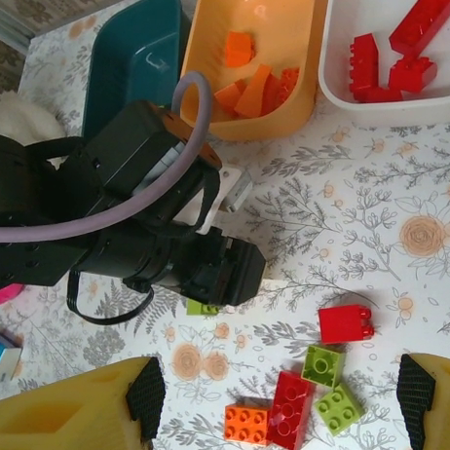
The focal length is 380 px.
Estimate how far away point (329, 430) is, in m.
0.333
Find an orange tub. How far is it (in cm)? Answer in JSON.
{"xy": [283, 22], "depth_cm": 48.8}
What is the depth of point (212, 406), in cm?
40.9
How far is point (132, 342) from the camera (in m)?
0.478
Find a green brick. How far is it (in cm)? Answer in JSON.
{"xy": [322, 369], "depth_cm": 35.1}
